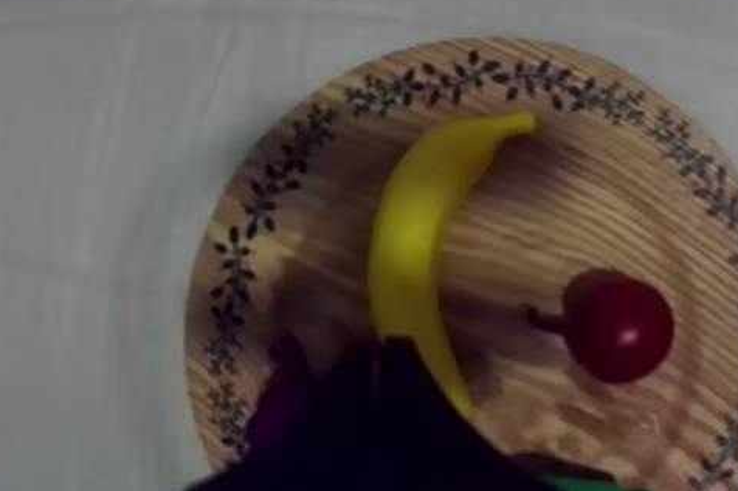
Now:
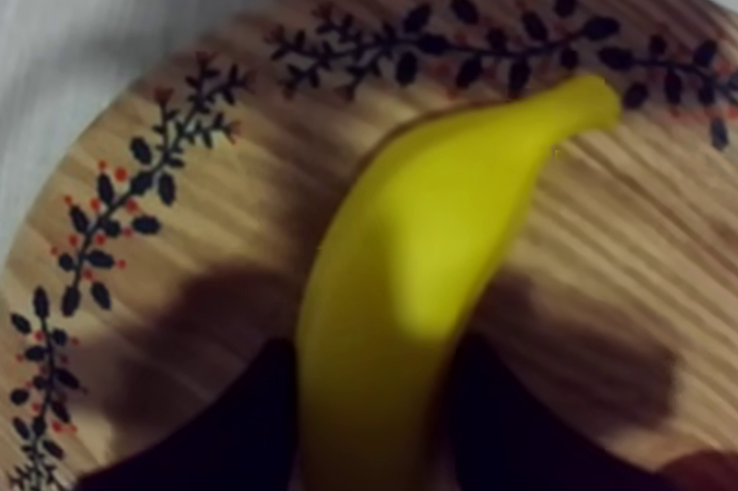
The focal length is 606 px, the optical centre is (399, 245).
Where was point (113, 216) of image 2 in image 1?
[275, 183]
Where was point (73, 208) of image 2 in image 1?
[253, 182]
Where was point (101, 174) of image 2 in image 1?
[267, 164]
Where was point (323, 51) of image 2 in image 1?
[369, 96]
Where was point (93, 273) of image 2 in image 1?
[265, 213]
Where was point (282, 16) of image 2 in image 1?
[349, 82]
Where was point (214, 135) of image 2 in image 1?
[324, 139]
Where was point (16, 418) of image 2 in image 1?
[213, 307]
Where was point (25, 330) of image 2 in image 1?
[223, 251]
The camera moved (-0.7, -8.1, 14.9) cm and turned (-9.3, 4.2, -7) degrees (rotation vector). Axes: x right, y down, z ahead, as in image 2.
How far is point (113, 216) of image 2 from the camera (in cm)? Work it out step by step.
Same point in image 1: (275, 183)
Lens distortion: too large to triangulate
Estimated depth ≈ 13.6 cm
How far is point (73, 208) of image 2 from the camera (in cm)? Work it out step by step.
Same point in image 1: (253, 182)
Lens distortion: too large to triangulate
Estimated depth ≈ 13.6 cm
